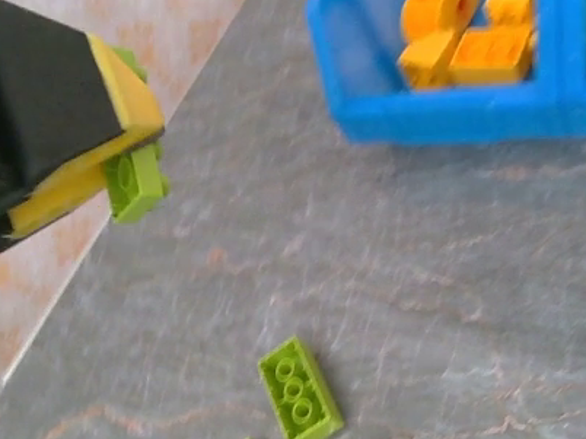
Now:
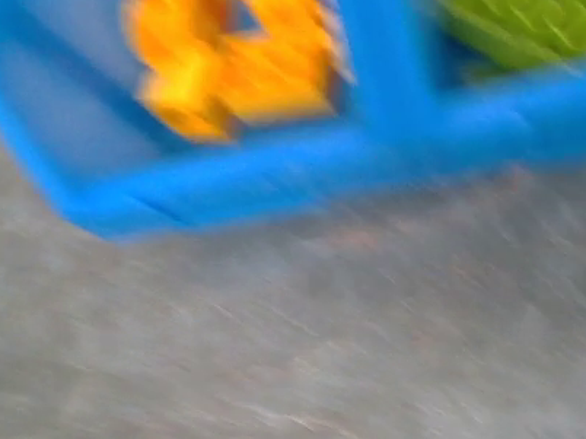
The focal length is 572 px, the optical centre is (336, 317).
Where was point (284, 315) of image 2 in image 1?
[450, 215]
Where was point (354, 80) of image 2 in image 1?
[538, 57]
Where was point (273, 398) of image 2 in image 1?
[427, 264]
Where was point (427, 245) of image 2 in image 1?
[563, 186]
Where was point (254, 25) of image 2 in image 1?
[487, 24]
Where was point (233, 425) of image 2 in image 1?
[395, 276]
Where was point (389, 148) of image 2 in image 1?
[552, 103]
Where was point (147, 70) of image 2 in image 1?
[405, 43]
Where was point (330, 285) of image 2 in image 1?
[487, 201]
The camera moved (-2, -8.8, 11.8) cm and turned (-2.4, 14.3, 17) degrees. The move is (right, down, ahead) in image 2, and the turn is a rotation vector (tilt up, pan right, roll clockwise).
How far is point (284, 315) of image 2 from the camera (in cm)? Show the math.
Match in image 1: (450, 215)
Lens distortion: small
With the camera's turn undone = (450, 215) rotated by (2.4, -14.3, -17) degrees = (270, 184)
Disparity in y = 184 - 315 = -131 px
Pixels from centre = 184 - 317 = -133 px
Depth = (focal length * move down - pixels from centre * move ahead) / disparity = (572 * (-8.8) - (-133) * 11.8) / (-131) = (-5033.6 - (-1569.4)) / (-131) = -3464.2 / (-131) = 26.4 cm
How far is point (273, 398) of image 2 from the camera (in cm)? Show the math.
Match in image 1: (427, 264)
Lens distortion: small
With the camera's turn undone = (427, 264) rotated by (2.4, -14.3, -17) degrees = (262, 237)
Disparity in y = 237 - 398 = -161 px
Pixels from centre = 237 - 317 = -80 px
Depth = (focal length * move down - pixels from centre * move ahead) / disparity = (572 * (-8.8) - (-80) * 11.8) / (-161) = (-5033.6 - (-944)) / (-161) = -4089.6 / (-161) = 25.4 cm
